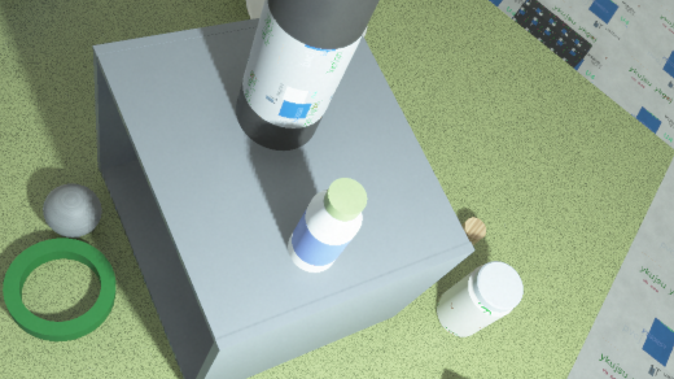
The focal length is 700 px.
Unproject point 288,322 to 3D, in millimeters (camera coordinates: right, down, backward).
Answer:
(-40, 109, -572)

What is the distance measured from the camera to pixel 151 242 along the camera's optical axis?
794mm

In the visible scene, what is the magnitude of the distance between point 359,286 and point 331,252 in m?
0.061

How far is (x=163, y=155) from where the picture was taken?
609 mm

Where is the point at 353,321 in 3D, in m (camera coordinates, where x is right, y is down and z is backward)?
(0.017, 0.138, -0.725)

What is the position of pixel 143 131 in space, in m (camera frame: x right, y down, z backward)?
(-0.164, -0.048, -0.613)

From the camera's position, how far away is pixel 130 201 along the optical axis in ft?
2.652

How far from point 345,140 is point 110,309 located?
311 millimetres

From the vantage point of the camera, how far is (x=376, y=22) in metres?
1.045

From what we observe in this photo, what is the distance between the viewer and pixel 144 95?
2.064ft

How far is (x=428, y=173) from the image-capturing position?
67.8cm

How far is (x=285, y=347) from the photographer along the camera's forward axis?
68.3 centimetres

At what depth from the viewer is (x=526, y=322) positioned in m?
0.893

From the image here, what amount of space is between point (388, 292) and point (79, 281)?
0.339m

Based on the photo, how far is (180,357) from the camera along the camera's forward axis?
29.37 inches
